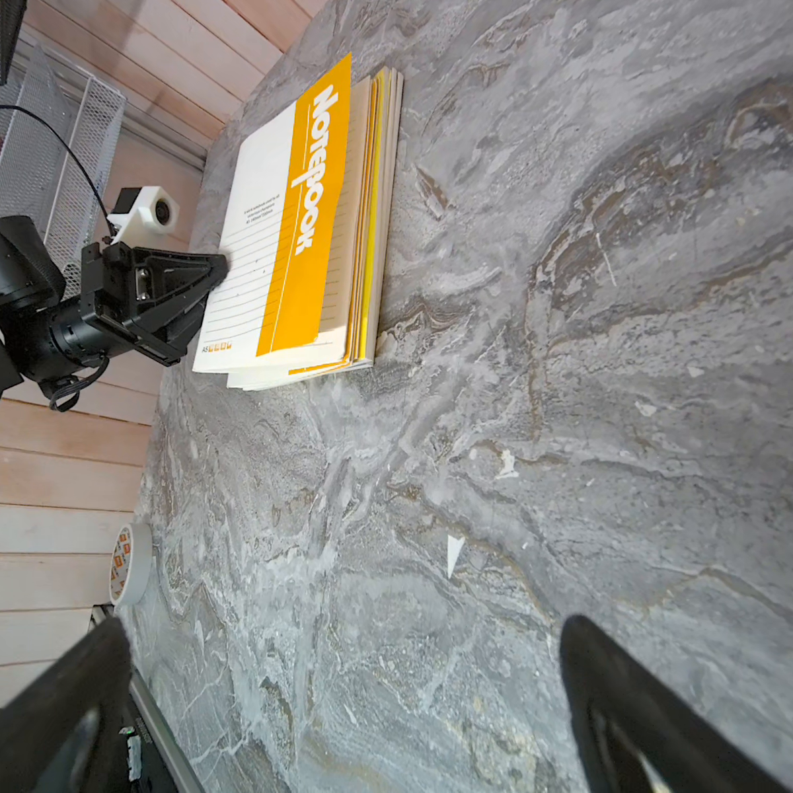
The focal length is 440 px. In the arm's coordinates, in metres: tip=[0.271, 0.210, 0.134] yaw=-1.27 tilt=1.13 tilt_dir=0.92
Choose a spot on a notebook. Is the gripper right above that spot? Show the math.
Notebook: pixel (291, 312)
Spot straight below the gripper: (603, 616)
Gap right in the image ≈ -0.160 m
Gap up in the image ≈ 0.177 m
Image right, in the arm's axes = (cos(yaw), sin(yaw)) = (cos(-1.27), sin(-1.27)) = (0.296, -0.955)
Image up, in the arm's axes = (-sin(yaw), cos(yaw)) = (0.955, 0.296)
Move = gap right * image right + gap up * image up = -0.160 * (0.296, -0.955) + 0.177 * (0.955, 0.296) = (0.122, 0.205) m
Goal = tip + move = (0.271, 0.210) + (0.122, 0.205) = (0.393, 0.415) m
Distance to move = sqrt(0.122^2 + 0.205^2) = 0.239 m
Lined up (within 0.02 m)? 0.239 >= 0.02, so no
